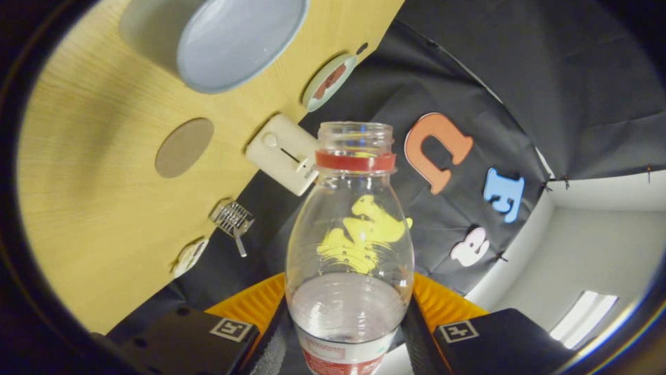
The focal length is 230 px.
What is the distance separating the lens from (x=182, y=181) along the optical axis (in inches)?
12.92

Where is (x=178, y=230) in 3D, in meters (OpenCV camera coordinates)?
(-0.364, 0.116, 0.437)

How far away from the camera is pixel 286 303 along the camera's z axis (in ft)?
0.324

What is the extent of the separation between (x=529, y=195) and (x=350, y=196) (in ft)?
5.119

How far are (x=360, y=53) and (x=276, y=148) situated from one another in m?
0.506

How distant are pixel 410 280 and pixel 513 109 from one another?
52.40 inches

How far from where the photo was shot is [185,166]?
301 millimetres

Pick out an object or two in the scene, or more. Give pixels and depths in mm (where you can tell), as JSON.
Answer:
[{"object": "wooden table", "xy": [92, 189]}, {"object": "bottle", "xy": [349, 251], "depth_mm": 85}]

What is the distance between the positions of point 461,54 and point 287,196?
3.592ft

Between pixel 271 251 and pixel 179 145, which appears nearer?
pixel 179 145

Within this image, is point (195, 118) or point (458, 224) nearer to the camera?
point (195, 118)

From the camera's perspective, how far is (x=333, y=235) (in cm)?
8.7

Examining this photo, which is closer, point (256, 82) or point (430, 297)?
point (430, 297)

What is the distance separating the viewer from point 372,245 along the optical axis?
0.085 meters

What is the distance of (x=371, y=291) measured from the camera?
0.083 metres

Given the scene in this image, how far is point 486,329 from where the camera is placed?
0.176 ft

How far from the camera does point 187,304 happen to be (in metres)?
0.825

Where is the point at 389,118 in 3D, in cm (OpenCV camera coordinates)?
(21.7, -31.0, 83.2)
